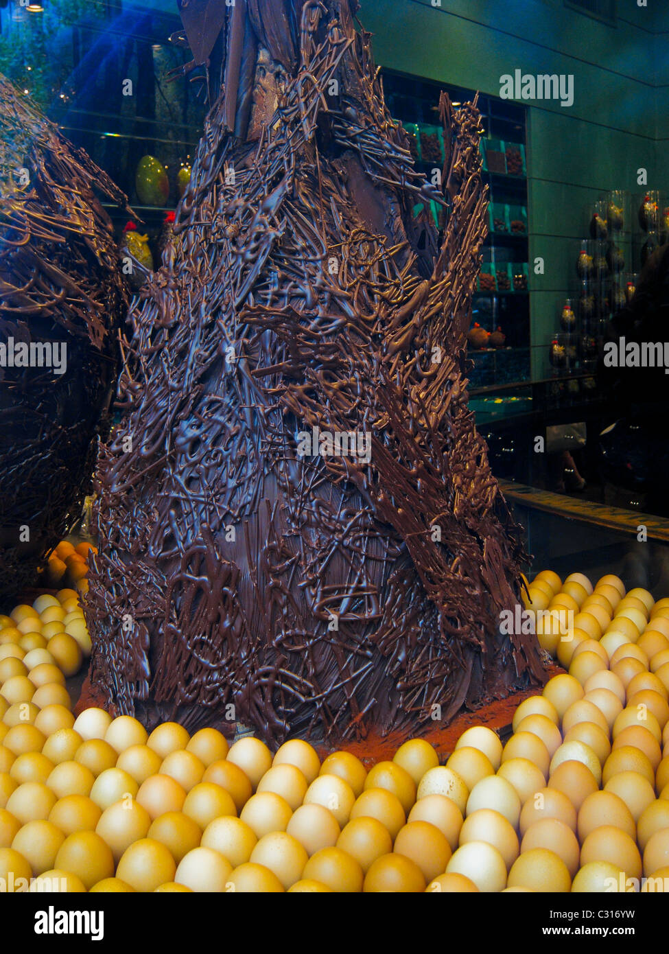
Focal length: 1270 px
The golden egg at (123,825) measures 4.3 centimeters across.
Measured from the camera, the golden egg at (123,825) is 115.5 centimeters away.
